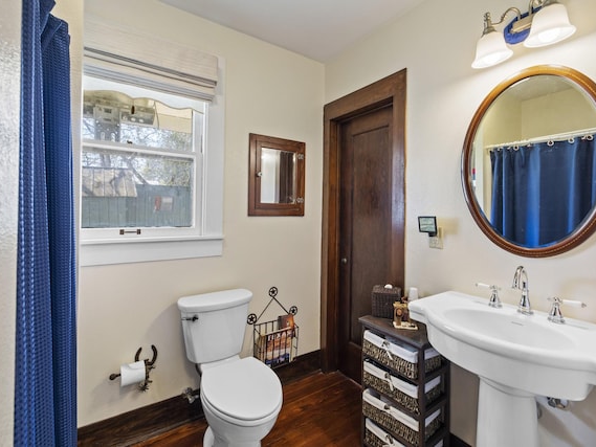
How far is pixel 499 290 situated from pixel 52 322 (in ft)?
5.62

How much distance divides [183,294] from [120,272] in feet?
1.24

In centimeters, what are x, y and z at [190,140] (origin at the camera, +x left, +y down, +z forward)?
(70, -54, 199)

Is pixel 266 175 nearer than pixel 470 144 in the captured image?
No

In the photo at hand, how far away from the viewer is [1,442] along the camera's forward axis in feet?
1.15

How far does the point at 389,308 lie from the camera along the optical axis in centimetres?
173

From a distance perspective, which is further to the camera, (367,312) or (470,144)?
(367,312)

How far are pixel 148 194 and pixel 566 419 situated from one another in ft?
7.57

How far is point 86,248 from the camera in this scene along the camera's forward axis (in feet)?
5.26

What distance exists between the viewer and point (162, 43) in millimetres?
1765

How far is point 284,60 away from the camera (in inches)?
89.8

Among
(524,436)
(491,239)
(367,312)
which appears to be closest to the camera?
(524,436)

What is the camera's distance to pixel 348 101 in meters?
2.25

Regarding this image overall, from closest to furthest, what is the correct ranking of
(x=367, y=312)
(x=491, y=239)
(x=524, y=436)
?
(x=524, y=436) → (x=491, y=239) → (x=367, y=312)

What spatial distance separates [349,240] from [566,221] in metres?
1.39

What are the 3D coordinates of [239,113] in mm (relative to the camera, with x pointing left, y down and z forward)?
(400, -753, 2079)

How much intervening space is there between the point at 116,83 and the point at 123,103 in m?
0.11

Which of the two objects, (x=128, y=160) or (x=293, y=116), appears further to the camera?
(x=293, y=116)

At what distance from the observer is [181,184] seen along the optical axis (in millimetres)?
1964

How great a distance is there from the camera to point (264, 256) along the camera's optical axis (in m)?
2.22

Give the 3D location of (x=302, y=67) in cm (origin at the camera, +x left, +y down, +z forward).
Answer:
(-3, -123, 238)

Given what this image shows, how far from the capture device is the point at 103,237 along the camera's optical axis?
1693mm

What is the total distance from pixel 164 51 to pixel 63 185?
126cm
